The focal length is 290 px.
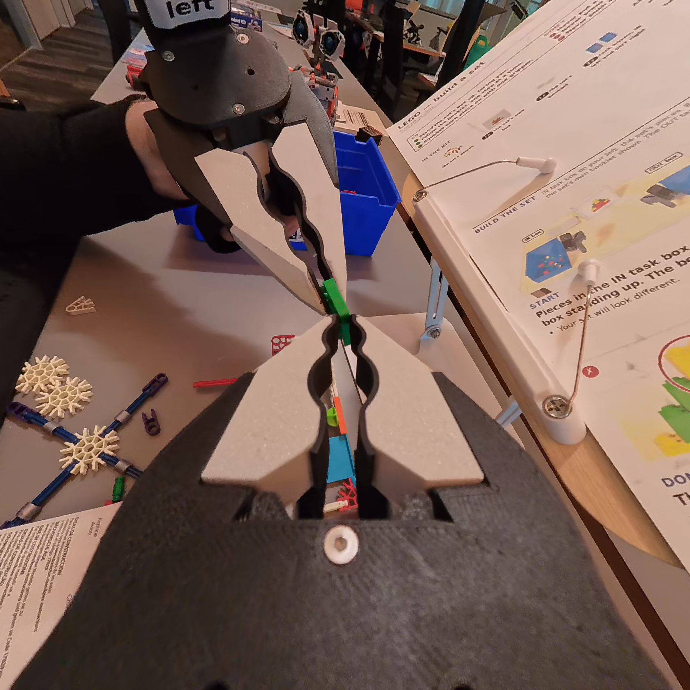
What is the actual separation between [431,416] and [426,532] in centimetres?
3.2

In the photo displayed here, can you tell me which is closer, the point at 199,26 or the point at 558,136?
the point at 199,26

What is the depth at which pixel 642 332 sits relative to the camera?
0.148m

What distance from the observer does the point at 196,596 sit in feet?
0.142

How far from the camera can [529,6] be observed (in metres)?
4.463

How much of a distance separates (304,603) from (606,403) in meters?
0.171

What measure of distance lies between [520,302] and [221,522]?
199 mm

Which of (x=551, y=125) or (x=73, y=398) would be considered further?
(x=73, y=398)

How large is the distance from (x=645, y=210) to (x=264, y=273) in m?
0.374

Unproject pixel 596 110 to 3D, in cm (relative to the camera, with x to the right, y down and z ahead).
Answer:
(17.9, -16.7, 20.6)

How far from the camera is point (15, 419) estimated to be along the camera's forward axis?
24.2 cm

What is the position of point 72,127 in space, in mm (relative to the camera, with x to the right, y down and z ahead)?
(-225, -179, 239)

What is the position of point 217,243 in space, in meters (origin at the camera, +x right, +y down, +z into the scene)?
(-0.083, -0.066, 0.188)

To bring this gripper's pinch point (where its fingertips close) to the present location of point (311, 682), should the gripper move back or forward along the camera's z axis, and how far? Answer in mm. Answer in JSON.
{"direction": "back", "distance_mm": 116}

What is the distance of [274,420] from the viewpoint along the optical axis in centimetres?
7.7

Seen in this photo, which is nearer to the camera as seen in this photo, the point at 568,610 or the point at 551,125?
the point at 568,610

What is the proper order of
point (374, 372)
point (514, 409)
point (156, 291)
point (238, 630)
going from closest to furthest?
point (238, 630) < point (374, 372) < point (514, 409) < point (156, 291)

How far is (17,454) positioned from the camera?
228 mm

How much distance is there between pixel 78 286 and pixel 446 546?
43.8cm

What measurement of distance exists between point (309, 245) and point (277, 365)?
0.397 ft

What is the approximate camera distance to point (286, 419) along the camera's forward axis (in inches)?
3.05

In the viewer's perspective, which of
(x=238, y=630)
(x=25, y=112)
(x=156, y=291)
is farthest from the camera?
(x=156, y=291)

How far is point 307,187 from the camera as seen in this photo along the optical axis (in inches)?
6.20

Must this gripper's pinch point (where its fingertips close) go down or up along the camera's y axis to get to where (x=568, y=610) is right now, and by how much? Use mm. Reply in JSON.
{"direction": "down", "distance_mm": 54}

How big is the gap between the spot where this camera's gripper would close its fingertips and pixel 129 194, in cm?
26.6

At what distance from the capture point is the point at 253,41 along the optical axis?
15.8 centimetres

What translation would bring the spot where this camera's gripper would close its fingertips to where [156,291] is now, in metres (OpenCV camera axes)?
(-0.228, -0.049, 0.197)
